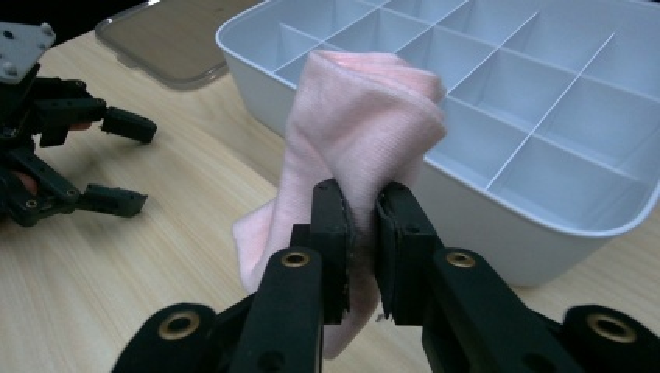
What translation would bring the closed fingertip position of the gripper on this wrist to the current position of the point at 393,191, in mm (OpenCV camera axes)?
(8, -5, -23)

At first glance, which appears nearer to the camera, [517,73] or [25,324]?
[25,324]

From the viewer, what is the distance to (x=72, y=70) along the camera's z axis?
406 millimetres

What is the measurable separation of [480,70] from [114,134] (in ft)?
1.036

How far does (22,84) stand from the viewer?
0.214 m

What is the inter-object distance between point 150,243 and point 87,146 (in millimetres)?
144

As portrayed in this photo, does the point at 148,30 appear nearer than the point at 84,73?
No

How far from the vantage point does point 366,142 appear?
0.278 feet

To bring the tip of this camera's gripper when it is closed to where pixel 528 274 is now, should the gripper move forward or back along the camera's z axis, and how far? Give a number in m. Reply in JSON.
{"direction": "forward", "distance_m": 0.078}

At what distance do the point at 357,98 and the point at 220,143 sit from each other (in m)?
0.251

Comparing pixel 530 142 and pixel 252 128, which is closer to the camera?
pixel 530 142

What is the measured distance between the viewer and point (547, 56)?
1.043 ft

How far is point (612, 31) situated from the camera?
0.275 meters

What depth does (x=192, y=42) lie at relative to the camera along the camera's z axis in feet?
1.381

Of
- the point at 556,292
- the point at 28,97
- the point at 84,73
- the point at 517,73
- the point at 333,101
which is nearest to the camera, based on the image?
the point at 333,101

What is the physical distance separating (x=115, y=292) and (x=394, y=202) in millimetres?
228

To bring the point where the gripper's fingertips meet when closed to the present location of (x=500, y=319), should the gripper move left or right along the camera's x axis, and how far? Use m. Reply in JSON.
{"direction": "right", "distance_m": 0.018}

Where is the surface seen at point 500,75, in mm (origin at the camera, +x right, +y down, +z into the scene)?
(146, -95, 287)

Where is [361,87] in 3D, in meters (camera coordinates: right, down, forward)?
(0.008, -0.024, 0.081)

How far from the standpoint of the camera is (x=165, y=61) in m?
0.399

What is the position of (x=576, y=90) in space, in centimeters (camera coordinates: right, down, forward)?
(18.6, -7.2, 25.3)

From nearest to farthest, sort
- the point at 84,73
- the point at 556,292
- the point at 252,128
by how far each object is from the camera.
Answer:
the point at 556,292, the point at 252,128, the point at 84,73

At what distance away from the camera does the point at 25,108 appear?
234 millimetres

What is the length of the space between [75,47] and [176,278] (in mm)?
396

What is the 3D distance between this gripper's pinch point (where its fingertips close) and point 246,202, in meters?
0.171

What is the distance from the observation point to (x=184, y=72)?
38.0 cm

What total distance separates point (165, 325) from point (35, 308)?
0.248 m
